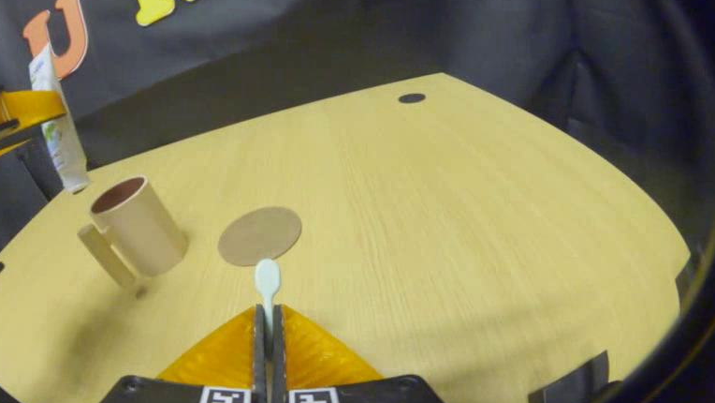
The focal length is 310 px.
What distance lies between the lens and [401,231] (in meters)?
0.273

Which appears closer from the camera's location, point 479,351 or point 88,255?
point 479,351

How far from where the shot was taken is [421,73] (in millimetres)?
652

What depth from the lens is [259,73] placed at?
594 mm

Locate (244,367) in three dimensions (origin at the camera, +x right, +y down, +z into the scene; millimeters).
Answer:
(-35, 71, 89)

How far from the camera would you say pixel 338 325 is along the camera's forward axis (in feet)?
0.651

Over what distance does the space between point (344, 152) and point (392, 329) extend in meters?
0.300

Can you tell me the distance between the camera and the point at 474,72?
0.649m

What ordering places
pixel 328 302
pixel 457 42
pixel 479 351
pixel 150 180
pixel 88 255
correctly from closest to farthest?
pixel 479 351 → pixel 328 302 → pixel 88 255 → pixel 150 180 → pixel 457 42

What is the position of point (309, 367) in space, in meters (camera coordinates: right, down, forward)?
(-0.013, 0.070, 0.095)

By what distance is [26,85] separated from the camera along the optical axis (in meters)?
0.409

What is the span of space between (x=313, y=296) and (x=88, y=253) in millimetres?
368

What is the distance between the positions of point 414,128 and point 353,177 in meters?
0.156

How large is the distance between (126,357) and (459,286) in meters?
0.281

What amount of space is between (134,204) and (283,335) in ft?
0.678

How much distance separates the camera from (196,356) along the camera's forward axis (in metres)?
0.089

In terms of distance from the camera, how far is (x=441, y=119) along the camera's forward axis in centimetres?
45.8

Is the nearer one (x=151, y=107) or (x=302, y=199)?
(x=302, y=199)

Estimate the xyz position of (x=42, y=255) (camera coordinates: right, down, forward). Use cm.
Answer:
(-55.5, 14.1, 31.0)

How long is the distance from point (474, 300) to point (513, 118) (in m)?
0.354

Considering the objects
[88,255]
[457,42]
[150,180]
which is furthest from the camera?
[457,42]

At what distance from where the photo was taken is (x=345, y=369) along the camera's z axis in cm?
9.4

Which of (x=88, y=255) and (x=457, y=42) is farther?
(x=457, y=42)
